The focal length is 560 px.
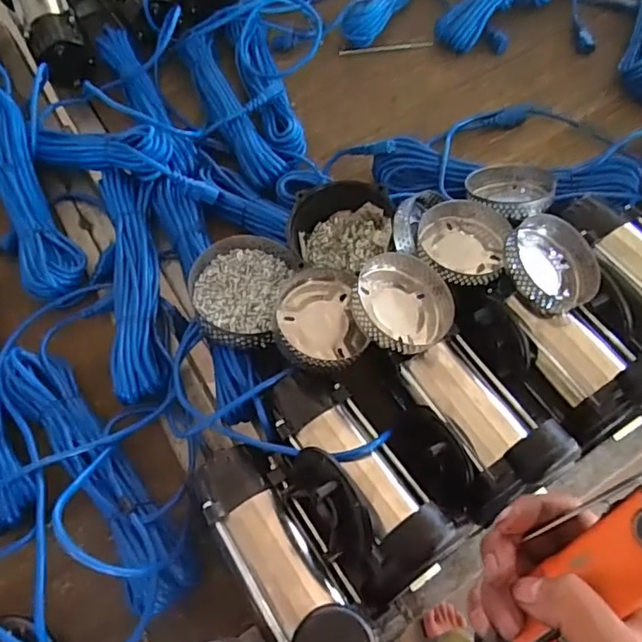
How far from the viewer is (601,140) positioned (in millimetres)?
830

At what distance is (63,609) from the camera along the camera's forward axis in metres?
0.597

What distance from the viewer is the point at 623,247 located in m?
0.658

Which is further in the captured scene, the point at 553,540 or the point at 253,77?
the point at 253,77

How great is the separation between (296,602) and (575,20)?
98.2cm

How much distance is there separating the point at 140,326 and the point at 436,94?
584 millimetres

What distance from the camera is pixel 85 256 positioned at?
764mm

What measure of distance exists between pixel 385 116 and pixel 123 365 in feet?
1.791

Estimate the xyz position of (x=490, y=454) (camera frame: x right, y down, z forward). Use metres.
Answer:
(0.168, 0.133, 0.557)

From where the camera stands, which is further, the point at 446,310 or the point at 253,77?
the point at 253,77

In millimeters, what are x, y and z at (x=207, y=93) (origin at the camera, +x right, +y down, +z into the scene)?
(-177, -356, 879)

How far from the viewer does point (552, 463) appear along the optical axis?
47.2 cm

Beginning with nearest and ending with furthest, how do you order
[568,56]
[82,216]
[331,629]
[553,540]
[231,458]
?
[553,540] < [331,629] < [231,458] < [82,216] < [568,56]

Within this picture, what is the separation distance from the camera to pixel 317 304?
61.5 cm

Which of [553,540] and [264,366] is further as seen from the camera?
[264,366]

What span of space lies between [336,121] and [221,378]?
0.466 meters

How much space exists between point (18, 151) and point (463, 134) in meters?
0.655

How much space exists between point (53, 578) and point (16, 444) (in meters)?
0.151

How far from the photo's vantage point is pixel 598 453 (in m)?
0.648

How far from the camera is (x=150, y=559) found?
0.541m

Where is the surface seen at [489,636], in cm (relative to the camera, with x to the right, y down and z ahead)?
(8.4, 15.8, 28.1)

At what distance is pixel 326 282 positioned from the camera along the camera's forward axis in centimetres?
63.1

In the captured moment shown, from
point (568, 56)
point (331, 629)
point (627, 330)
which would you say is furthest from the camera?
point (568, 56)
